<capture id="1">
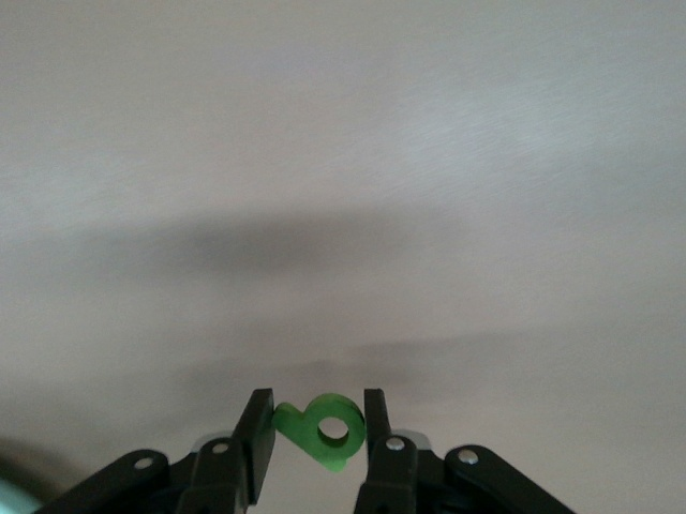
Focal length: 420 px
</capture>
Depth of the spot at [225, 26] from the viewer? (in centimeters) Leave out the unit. 18.2
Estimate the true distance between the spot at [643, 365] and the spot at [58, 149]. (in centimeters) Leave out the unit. 29.7
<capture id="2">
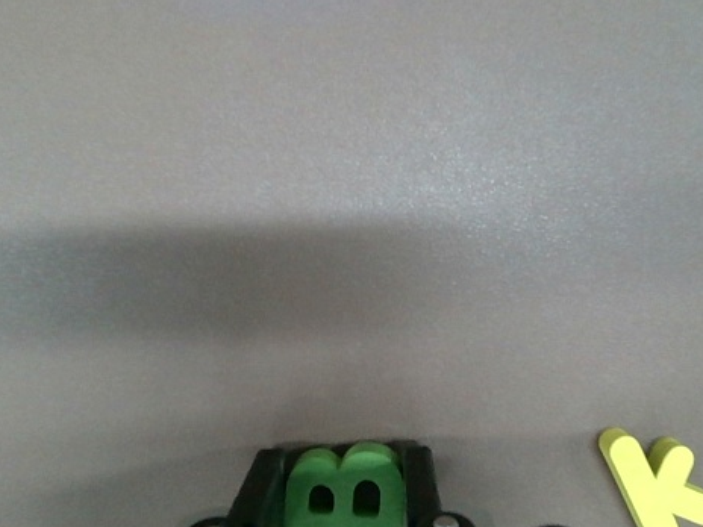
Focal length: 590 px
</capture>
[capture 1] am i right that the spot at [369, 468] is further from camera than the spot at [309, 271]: no
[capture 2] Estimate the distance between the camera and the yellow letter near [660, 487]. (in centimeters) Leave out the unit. 15.1
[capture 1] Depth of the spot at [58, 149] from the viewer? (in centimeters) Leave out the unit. 19.4
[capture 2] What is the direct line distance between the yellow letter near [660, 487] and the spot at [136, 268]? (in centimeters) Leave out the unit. 15.0
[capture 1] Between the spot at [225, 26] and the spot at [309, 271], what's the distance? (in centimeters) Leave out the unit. 11.6
